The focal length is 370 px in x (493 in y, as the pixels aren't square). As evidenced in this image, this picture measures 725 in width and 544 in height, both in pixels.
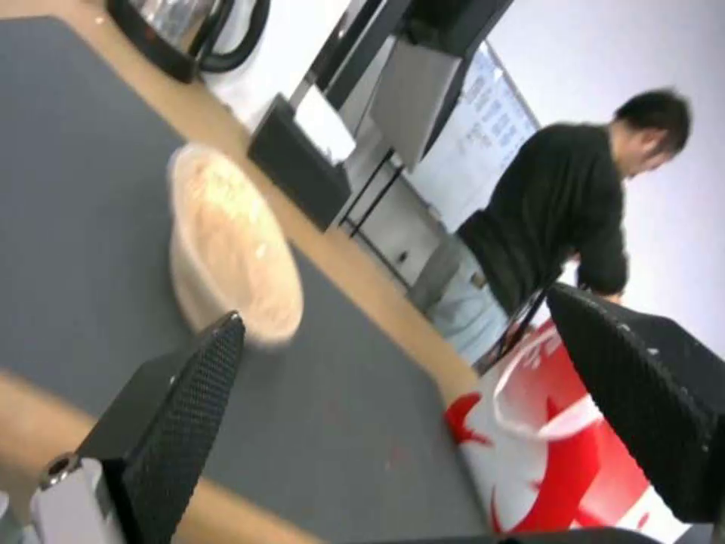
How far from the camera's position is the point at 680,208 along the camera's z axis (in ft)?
9.466

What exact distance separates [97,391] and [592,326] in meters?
0.283

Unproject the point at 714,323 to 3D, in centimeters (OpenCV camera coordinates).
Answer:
(299.8, 31.4, 308.1)

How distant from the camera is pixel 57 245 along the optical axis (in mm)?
282

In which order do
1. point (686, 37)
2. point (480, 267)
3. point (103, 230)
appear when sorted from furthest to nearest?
point (686, 37), point (480, 267), point (103, 230)

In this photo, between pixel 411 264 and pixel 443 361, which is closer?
pixel 443 361

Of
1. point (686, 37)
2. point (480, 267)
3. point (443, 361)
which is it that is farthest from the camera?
point (686, 37)

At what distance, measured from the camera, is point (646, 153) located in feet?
3.927

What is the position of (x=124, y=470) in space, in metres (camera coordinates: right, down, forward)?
(-0.041, 0.025, 0.063)

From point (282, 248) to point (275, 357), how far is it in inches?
3.74

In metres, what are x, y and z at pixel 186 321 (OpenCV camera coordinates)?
(-0.162, 0.033, 0.340)

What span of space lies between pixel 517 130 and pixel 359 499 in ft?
9.402

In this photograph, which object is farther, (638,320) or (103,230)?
(103,230)

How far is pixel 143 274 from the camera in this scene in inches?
13.08

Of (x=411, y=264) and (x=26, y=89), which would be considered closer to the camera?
(x=26, y=89)

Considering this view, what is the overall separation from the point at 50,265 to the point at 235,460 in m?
0.176

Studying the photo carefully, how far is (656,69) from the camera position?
267.5 centimetres

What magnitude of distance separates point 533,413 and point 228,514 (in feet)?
1.443

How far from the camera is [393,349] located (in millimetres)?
710

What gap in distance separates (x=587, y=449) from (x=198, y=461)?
1.770 feet

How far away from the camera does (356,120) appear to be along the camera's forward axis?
2.788 meters

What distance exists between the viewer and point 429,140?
176.4 cm

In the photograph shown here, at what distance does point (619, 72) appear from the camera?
2694 millimetres
